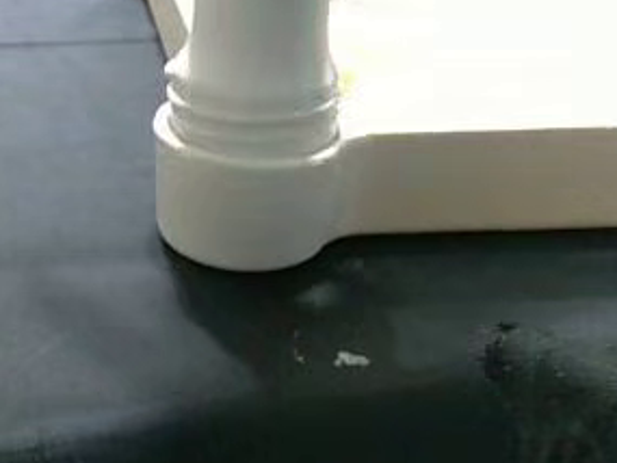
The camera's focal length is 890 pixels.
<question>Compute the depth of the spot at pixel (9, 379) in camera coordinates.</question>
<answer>19.9 cm.</answer>
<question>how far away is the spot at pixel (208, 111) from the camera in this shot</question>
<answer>23.1 cm.</answer>
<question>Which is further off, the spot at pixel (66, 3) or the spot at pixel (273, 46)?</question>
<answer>The spot at pixel (66, 3).</answer>
